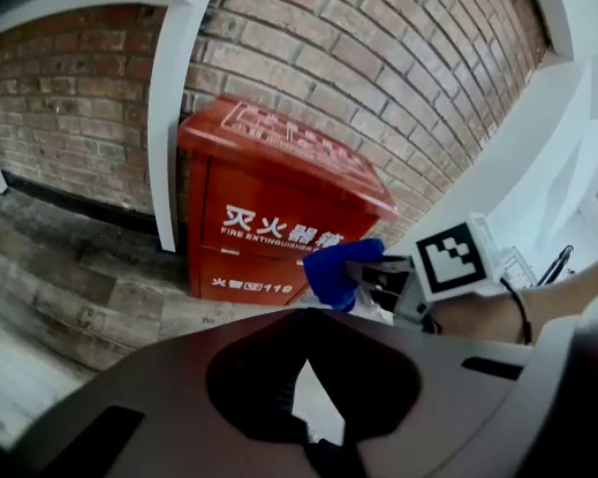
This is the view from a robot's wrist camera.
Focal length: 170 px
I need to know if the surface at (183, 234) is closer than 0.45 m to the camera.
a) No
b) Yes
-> a
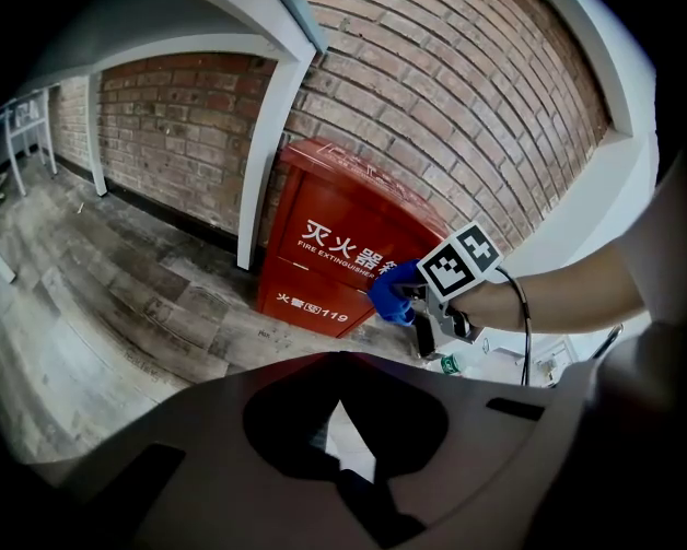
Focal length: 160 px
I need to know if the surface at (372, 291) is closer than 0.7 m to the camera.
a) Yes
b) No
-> a
